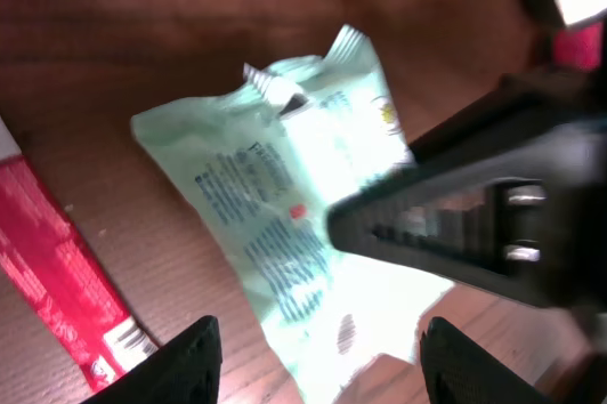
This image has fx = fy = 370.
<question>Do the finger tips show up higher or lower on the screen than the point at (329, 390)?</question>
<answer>higher</answer>
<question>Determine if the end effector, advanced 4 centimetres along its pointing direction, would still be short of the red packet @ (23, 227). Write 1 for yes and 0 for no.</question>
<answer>1</answer>
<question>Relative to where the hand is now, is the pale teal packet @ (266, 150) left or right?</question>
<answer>left</answer>
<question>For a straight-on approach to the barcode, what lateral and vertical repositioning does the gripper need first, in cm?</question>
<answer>8.4 left and 5.8 down</answer>
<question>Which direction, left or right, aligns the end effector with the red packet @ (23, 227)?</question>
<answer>left</answer>
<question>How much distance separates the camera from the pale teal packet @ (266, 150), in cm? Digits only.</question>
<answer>11.6</answer>
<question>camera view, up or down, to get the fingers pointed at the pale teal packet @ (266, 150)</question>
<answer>up</answer>
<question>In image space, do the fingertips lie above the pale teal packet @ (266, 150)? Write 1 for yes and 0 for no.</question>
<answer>0</answer>
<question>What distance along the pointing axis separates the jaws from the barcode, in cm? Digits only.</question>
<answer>5.0</answer>
